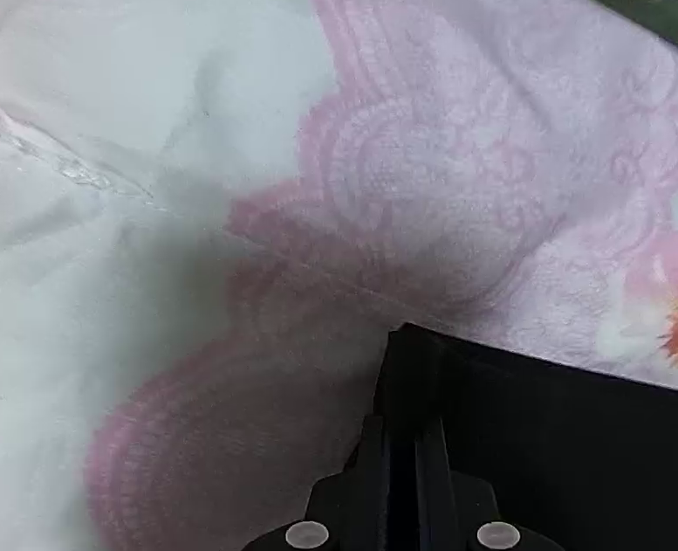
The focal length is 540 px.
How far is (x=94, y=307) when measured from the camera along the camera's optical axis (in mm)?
110

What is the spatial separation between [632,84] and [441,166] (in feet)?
0.25

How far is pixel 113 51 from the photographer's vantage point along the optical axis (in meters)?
0.12

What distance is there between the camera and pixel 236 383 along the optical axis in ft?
0.40

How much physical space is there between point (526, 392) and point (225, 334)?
0.259 ft

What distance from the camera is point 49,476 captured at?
103mm

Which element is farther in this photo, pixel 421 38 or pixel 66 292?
pixel 421 38

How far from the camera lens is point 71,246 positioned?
109 millimetres

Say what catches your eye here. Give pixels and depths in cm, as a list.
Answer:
- bed cover [59, 122]: 11.0 cm

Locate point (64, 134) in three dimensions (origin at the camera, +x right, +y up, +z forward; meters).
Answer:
(-0.064, 0.033, 0.110)

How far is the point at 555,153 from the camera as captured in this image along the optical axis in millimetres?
139

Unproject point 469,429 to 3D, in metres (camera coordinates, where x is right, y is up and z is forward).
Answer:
(0.033, -0.039, 0.130)

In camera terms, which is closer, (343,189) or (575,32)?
(343,189)

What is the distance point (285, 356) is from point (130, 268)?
41mm

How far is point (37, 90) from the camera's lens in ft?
0.36

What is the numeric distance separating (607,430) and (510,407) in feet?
0.11

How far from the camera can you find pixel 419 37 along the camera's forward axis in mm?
138

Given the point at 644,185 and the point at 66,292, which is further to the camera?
the point at 644,185
